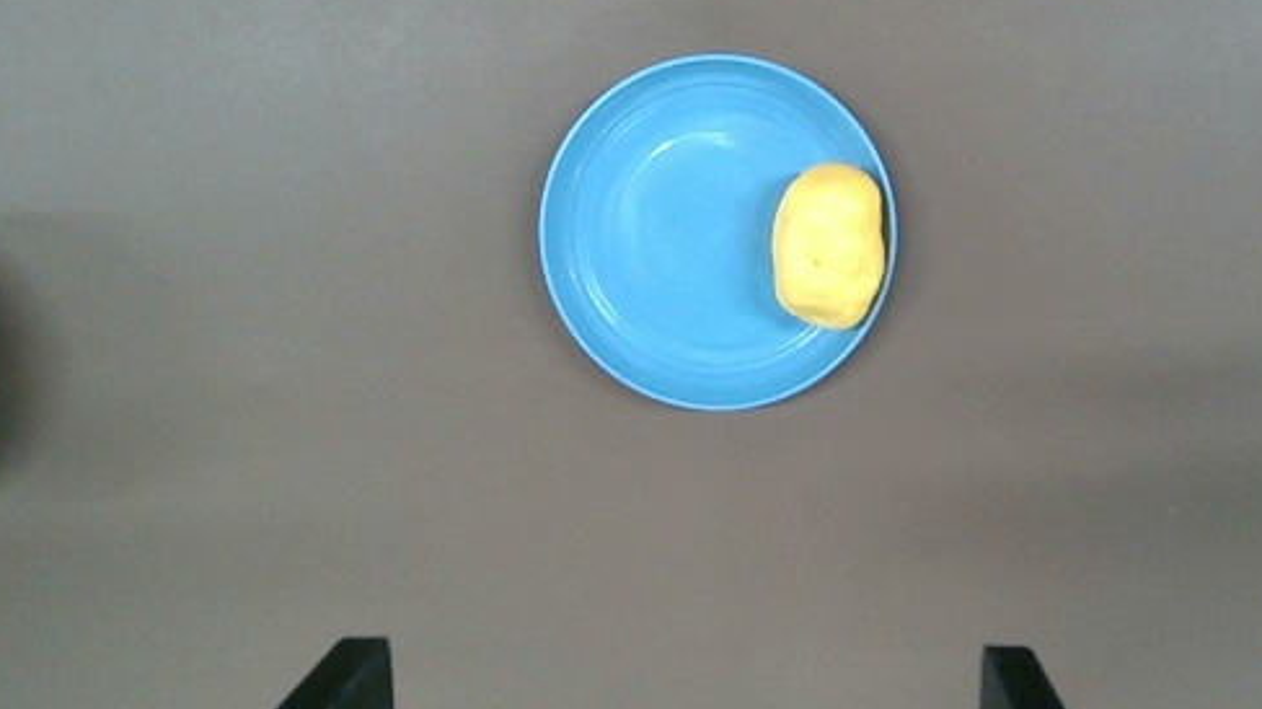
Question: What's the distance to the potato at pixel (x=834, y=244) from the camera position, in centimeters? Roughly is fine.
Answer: 53

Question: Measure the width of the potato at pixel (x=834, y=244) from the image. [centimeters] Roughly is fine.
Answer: 6

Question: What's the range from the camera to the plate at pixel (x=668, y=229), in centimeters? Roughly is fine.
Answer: 58

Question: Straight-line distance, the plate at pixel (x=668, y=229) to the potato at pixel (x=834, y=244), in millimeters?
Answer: 104

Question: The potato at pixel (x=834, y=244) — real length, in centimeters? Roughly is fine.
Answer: 9

